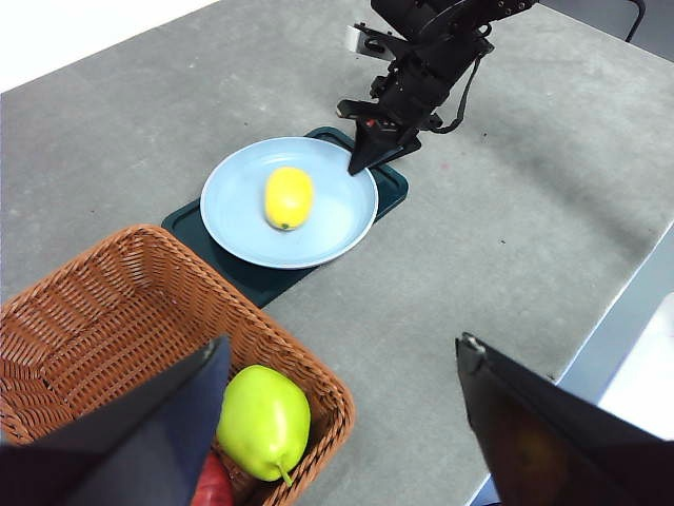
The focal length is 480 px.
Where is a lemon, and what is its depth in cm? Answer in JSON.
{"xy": [286, 196], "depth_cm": 52.1}
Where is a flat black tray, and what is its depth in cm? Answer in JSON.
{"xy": [243, 274], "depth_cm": 51.6}
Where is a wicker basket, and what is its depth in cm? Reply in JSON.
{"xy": [106, 306], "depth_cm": 47.5}
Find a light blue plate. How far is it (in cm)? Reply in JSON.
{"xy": [328, 226], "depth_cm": 55.7}
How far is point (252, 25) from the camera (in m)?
0.81
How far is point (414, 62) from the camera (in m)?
0.49
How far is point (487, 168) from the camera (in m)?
0.63
